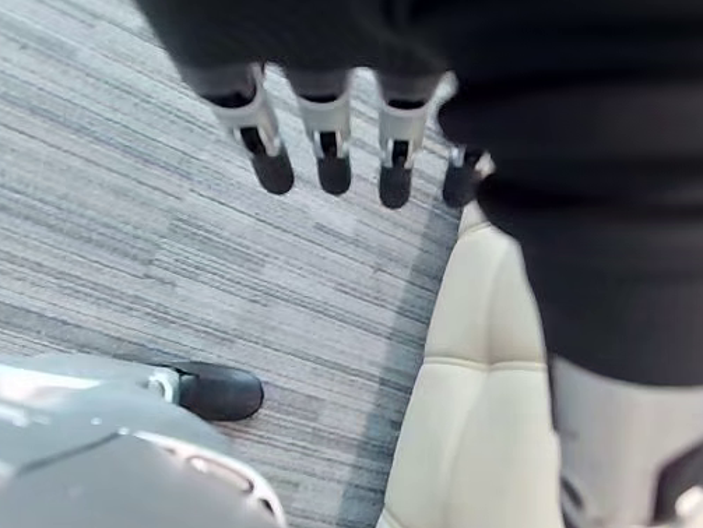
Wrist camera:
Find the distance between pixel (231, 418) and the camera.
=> 51.9 cm
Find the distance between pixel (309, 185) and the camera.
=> 62.0 cm
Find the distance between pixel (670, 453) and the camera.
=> 6.4 cm
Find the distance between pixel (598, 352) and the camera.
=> 6.1 cm
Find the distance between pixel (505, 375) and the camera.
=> 37.8 cm
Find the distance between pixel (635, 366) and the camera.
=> 5.9 cm
